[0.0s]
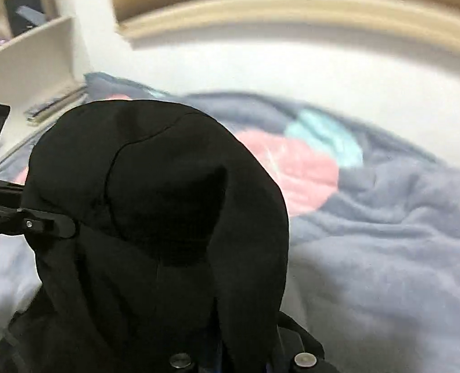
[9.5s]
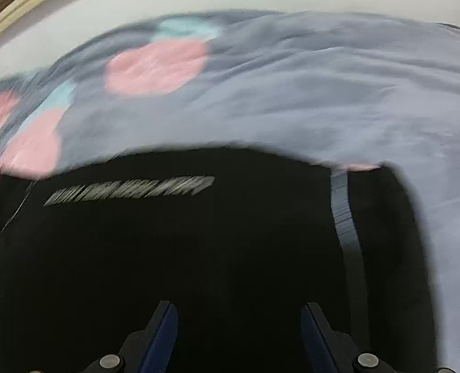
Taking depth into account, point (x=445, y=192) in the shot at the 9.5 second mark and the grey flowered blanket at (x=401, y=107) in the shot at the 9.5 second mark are 133 mm apart.
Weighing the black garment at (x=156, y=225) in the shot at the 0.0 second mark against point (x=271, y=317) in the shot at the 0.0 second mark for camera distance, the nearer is point (x=271, y=317) in the shot at the 0.0 second mark.
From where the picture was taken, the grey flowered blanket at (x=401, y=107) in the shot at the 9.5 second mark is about 311 mm away.
